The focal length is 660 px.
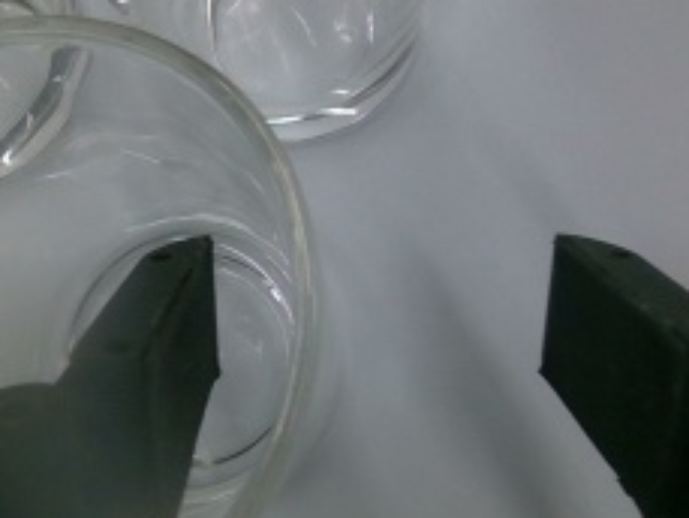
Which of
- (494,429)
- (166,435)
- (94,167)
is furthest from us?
(94,167)

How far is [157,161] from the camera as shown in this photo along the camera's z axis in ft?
0.537

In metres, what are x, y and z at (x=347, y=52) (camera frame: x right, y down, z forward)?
(0.001, -0.051, 0.160)

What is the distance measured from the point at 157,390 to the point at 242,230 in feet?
0.287

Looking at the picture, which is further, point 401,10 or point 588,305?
point 401,10

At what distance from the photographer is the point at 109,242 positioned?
160 millimetres

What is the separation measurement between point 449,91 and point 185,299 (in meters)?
0.101

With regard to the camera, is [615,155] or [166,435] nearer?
[166,435]

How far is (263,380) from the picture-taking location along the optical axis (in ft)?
0.493

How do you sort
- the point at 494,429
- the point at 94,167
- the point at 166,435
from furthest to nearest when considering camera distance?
1. the point at 94,167
2. the point at 494,429
3. the point at 166,435

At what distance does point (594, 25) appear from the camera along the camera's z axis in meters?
0.162

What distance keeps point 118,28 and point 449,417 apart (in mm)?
126

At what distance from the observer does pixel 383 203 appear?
0.157 meters

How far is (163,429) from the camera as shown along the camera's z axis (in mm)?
76

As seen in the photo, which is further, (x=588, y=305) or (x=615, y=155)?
(x=615, y=155)

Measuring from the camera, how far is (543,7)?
0.539 feet

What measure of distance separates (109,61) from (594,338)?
13.7 cm

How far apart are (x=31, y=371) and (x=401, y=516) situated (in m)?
0.093

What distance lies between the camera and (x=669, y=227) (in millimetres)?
150

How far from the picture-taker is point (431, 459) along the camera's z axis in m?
0.144

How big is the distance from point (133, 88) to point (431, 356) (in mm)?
101

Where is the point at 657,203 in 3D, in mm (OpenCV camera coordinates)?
(72, -13, 152)

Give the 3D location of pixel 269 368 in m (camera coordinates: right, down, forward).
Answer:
(-0.017, 0.025, 0.151)
